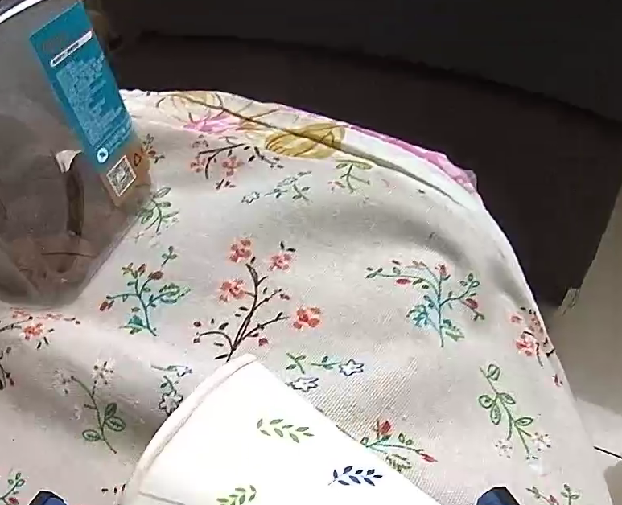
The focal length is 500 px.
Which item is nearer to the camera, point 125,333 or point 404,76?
point 125,333

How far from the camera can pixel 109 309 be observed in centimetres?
20.5

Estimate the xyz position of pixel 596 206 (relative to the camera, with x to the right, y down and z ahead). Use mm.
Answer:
(248, -52, 384)

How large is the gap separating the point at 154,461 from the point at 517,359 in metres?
0.159

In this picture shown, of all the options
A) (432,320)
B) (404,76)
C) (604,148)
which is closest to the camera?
(432,320)

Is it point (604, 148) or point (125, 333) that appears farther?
point (604, 148)

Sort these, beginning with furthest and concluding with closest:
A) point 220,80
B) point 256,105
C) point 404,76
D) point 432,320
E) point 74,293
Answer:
point 220,80 > point 404,76 > point 256,105 > point 74,293 > point 432,320

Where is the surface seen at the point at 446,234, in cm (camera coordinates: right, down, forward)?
(6.0, -0.9, 21.6)

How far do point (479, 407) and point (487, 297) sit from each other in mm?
52

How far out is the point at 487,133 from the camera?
391 mm

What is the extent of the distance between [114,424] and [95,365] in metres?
0.025

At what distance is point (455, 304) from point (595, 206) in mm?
276

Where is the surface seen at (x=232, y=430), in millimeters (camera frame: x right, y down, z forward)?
(-18, 40, 108)

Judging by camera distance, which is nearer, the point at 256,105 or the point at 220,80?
the point at 256,105

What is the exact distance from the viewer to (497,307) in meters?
0.210

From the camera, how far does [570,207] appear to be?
40.0 centimetres

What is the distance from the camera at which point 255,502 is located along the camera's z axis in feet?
0.313

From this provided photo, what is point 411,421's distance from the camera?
0.159 meters

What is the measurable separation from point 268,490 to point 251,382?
31mm

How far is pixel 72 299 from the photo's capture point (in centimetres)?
21.3

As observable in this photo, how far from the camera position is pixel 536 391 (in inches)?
7.46

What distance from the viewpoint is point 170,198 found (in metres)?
0.245

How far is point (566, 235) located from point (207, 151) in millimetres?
335
